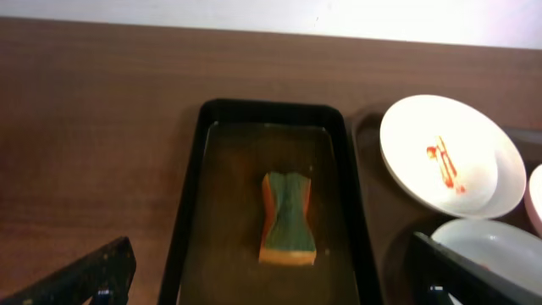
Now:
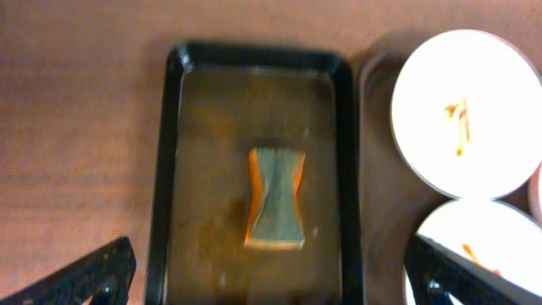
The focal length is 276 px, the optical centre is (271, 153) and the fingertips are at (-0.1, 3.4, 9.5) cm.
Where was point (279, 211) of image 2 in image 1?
[291, 223]
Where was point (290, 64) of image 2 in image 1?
[294, 120]
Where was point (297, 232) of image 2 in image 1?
[309, 241]
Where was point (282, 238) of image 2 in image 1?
[295, 247]
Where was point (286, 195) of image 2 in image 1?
[297, 210]
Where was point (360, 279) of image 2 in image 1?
[379, 296]
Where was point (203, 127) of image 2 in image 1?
[224, 164]
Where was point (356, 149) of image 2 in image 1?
[356, 176]
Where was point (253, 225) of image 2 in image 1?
[267, 236]
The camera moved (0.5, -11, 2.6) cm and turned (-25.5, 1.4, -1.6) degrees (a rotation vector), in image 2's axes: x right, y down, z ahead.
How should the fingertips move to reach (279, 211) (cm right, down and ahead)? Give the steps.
In image 1: (291, 223)
Lens distortion: small
Without the rotation = (291, 223) rotated by (25.5, -1.4, 1.6) degrees = (284, 98)
Shift in y = 98 − 211 = -113 px
Pixels from centre = 98 − 153 = -55 px
Depth = (focal length × move down − pixels from centre × move ahead) / shift = (276 × (-11) − (-55) × 2.6) / (-113) = (-3036 − (-143)) / (-113) = -2893 / (-113) = 25.6 cm
Right of the camera = (x − centre x) × depth / focal length = (279 − 271) × 25.6 / 276 = 0.7 cm
Down from the camera = (y − centre y) × depth / focal length = (211 − 153) × 25.6 / 276 = 5.4 cm
Offset = (right, down, depth) − fingertips = (0.7, 5.4, 25.6) − (-0.1, 3.4, 9.5) = (0.8, 2.0, 16.1) cm
Between the fingers? no
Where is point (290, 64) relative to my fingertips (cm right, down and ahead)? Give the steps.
In image 1: (294, 120)
Lens distortion: small
Without the rotation = (294, 120) rotated by (25.5, -1.4, 1.6) degrees = (294, -21)
Shift in y = -21 − 64 = -85 px
Pixels from centre = -21 − 153 = -174 px
Depth = (focal length × move down − pixels from centre × move ahead) / shift = (276 × (-11) − (-174) × 2.6) / (-85) = (-3036 − (-452.4)) / (-85) = -2583.6 / (-85) = 30.4 cm
Right of the camera = (x − centre x) × depth / focal length = (290 − 271) × 30.4 / 276 = 2.1 cm
Down from the camera = (y − centre y) × depth / focal length = (64 − 153) × 30.4 / 276 = -9.8 cm
Offset = (right, down, depth) − fingertips = (2.1, -9.8, 30.4) − (-0.1, 3.4, 9.5) = (2.2, -13.2, 20.9) cm
Between the fingers? no
